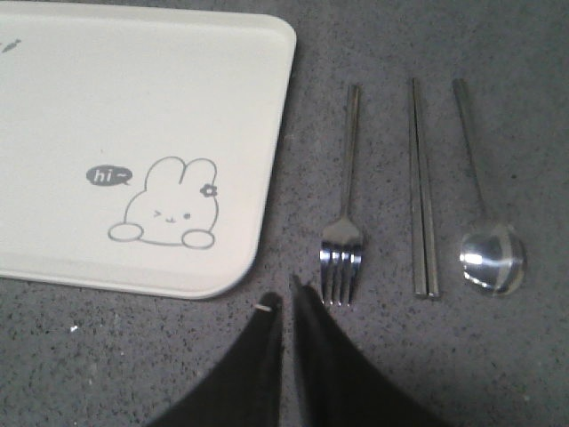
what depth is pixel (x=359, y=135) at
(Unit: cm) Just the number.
31.8
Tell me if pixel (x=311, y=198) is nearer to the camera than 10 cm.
No
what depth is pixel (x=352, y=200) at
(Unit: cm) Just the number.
28.7
